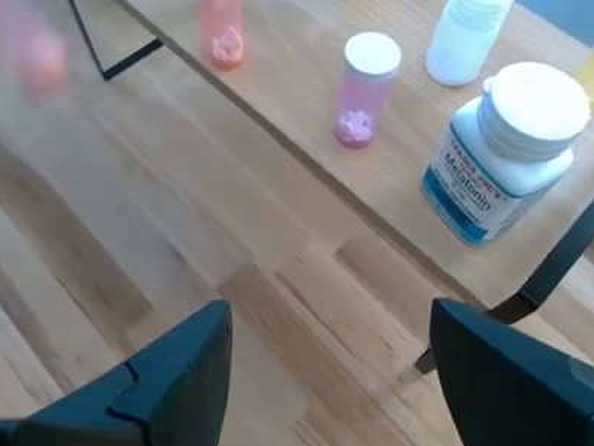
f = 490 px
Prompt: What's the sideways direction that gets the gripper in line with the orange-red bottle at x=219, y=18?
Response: left

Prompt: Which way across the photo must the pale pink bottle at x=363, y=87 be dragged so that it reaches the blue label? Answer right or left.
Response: right

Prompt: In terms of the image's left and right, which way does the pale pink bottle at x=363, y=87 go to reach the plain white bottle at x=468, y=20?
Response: right

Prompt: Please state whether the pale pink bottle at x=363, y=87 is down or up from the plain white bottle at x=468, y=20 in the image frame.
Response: down

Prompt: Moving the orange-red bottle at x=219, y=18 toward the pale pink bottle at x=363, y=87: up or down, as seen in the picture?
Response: down

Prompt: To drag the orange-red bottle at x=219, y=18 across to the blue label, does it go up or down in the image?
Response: down

